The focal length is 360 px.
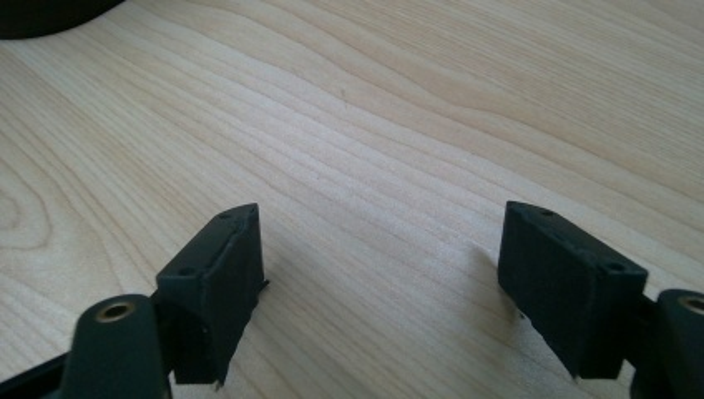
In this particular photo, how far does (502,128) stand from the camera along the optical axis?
0.134 metres

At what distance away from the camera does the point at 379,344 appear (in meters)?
0.098

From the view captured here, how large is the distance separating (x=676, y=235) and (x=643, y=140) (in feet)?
0.123

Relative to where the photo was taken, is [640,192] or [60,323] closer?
[60,323]

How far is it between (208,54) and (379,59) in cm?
7.2

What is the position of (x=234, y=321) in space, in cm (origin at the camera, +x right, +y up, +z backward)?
(-2.3, -2.4, -7.2)

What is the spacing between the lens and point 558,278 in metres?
0.069

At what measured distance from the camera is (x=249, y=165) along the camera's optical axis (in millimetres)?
126

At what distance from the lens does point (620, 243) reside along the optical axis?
11.2 cm

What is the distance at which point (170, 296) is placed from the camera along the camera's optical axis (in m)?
0.060

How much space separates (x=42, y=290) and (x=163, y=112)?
2.77 inches

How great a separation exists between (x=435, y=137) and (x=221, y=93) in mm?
84

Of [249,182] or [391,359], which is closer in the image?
[391,359]

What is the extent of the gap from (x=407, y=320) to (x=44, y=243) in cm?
11.4

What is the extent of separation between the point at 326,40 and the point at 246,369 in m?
0.130

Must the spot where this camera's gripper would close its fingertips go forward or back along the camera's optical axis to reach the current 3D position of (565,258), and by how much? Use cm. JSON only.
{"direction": "back", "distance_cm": 4.5}

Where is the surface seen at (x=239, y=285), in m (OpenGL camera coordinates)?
(-0.023, -0.018, -0.074)

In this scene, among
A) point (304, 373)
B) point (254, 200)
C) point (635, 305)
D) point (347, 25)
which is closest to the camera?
point (635, 305)

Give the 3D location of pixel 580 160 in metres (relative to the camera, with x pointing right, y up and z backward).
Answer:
(0.081, 0.014, -0.127)

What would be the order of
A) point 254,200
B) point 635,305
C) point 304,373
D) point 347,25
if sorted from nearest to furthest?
point 635,305 → point 304,373 → point 254,200 → point 347,25

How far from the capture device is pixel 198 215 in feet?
0.383

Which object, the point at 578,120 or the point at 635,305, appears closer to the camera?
the point at 635,305

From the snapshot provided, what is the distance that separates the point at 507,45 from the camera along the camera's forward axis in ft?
0.510

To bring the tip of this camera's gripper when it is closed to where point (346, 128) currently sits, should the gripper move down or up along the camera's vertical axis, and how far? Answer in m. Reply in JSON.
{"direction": "up", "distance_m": 0.032}

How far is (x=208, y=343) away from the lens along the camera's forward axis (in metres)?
0.062

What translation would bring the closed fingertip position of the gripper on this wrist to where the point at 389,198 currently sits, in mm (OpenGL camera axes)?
(4, 7, -7)

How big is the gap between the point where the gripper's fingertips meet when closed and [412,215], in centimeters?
1.2
